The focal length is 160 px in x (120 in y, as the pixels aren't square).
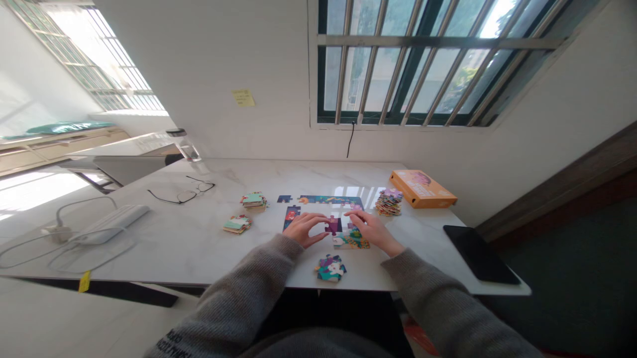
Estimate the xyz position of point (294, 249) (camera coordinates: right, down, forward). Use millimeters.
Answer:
(-54, 193, 333)

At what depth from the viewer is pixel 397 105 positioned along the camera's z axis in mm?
776

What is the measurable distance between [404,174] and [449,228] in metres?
0.290

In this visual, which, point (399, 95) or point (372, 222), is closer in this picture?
point (372, 222)

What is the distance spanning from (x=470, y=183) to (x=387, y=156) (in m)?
0.465

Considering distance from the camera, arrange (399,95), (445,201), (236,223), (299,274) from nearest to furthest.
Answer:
(299,274)
(236,223)
(445,201)
(399,95)

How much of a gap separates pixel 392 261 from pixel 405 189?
0.362 metres

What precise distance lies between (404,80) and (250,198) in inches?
36.44

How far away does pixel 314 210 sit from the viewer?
1.707ft

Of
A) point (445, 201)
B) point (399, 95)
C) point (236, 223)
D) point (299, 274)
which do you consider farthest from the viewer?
point (399, 95)

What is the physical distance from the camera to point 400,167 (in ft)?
2.745

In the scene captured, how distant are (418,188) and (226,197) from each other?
69.9 cm

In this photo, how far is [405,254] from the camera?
0.313 m

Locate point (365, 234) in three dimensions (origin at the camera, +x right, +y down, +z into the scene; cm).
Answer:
(10.5, 16.5, 36.0)

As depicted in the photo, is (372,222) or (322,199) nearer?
(372,222)

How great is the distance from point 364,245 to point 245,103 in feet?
2.766

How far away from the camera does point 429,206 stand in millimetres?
522

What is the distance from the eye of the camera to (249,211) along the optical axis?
49.9 centimetres

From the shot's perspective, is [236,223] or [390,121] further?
[390,121]

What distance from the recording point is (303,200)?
566 millimetres

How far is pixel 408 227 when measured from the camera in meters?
0.471

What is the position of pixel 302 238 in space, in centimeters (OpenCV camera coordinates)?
(-3.9, 16.9, 34.8)

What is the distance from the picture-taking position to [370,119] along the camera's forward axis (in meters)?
0.820
